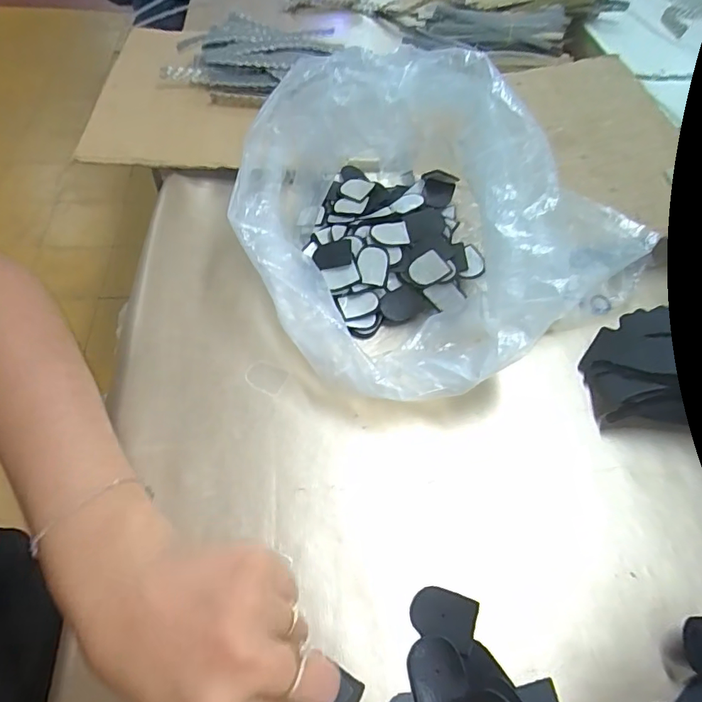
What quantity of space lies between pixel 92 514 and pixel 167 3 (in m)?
0.780

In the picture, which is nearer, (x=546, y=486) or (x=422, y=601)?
(x=422, y=601)

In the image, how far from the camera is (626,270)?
41.7 cm

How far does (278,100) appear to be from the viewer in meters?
0.378

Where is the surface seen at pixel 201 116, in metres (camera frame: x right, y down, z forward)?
(-0.158, -0.249, 0.525)

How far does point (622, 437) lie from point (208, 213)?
1.282 feet

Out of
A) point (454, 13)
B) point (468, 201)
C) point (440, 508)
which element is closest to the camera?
point (440, 508)

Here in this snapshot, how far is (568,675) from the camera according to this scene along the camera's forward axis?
0.257 metres

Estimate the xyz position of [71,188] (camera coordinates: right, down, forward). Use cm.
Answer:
(-86.6, -50.2, 152.9)

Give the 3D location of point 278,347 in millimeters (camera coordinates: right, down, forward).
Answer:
(-54, -3, 369)

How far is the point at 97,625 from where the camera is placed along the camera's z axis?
0.203 meters

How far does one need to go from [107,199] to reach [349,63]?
142.7 cm

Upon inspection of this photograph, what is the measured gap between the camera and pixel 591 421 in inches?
13.85

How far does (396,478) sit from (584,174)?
13.89 inches

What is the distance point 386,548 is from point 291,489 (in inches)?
2.69

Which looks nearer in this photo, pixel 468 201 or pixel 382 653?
pixel 382 653

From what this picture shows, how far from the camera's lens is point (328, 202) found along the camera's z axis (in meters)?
0.461

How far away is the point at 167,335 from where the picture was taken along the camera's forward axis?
1.226 ft

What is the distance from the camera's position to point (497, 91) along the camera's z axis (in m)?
0.309

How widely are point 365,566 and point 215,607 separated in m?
0.110

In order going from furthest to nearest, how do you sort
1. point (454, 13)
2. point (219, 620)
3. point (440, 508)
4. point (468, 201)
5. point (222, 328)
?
point (454, 13) > point (468, 201) > point (222, 328) > point (440, 508) > point (219, 620)

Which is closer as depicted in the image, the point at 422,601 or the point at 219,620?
the point at 219,620

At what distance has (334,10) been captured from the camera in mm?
740
